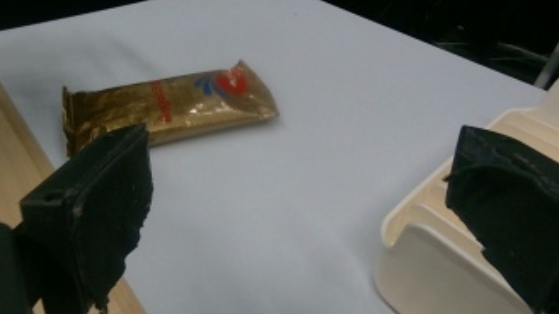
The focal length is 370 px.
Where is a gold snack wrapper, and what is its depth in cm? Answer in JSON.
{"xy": [188, 106], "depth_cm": 35.0}
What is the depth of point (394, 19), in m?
1.619
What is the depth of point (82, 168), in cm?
7.1
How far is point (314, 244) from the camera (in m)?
0.265
